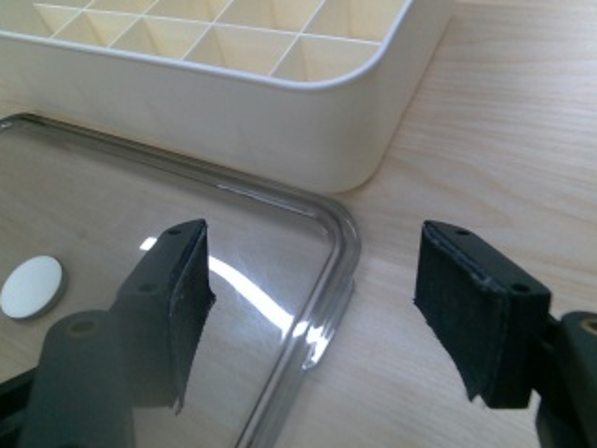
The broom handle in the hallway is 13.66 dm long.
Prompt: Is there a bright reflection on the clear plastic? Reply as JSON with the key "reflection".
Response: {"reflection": true}

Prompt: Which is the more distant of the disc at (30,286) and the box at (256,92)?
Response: Comparing the disc at (30,286) with the box at (256,92), the object at greater depth is the disc.

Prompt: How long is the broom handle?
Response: 13.66 dm

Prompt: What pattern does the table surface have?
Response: Light wood grain

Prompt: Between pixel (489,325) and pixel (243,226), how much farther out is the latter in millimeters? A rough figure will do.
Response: The distance from the camera to pixel (243,226) exceeds that to pixel (489,325) by 135 mm.

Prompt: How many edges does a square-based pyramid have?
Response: Eight edges

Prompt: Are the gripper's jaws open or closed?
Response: Open

